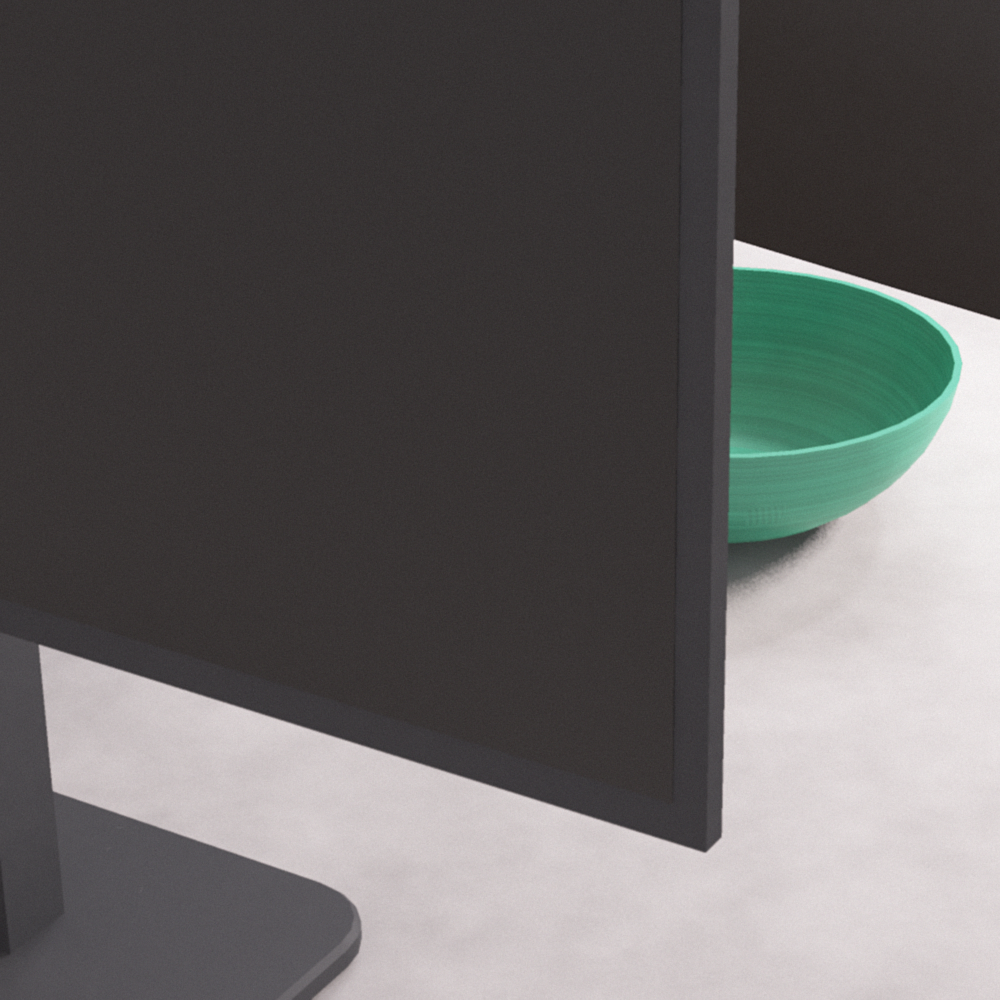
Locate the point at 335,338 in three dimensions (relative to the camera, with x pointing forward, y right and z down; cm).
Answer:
(70.9, -3.9, -3.8)

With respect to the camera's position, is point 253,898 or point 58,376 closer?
point 58,376

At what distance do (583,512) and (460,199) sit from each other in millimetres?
77

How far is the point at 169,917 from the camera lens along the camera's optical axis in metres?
0.898

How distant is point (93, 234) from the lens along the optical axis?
738mm

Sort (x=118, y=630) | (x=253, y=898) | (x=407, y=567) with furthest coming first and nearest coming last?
(x=253, y=898) > (x=118, y=630) > (x=407, y=567)

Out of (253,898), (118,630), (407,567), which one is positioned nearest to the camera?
(407,567)

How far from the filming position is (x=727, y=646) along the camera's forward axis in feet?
3.484

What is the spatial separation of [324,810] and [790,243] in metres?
0.777

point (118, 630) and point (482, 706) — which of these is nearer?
point (482, 706)

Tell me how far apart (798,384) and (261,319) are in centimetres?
52.5

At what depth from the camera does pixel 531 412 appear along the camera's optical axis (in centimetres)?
68.6

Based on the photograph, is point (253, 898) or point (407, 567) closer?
point (407, 567)

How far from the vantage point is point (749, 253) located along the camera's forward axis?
1399 millimetres

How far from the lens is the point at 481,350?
687 mm

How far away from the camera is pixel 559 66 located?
0.646m

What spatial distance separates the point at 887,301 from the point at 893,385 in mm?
35

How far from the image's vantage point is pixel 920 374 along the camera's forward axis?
1.171 metres

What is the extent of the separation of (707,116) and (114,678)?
1.560ft

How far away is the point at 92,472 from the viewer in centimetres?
77.0

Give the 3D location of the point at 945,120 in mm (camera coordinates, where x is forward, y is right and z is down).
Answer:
(1571, 233, -199)

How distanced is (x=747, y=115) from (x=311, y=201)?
3.259 feet

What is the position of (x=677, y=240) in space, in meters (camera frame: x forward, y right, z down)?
(0.647, 0.038, -0.056)
